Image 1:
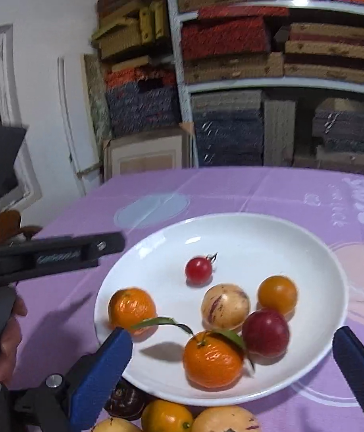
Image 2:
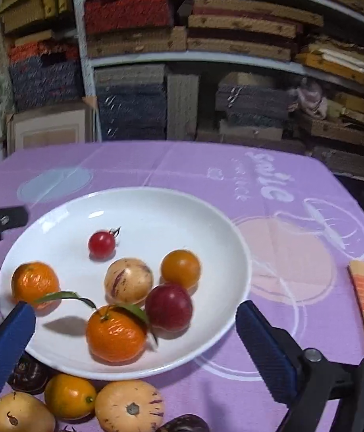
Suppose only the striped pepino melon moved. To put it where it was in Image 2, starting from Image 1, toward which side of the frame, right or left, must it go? left
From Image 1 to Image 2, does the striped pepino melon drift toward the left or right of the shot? left
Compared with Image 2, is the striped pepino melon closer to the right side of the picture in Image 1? yes
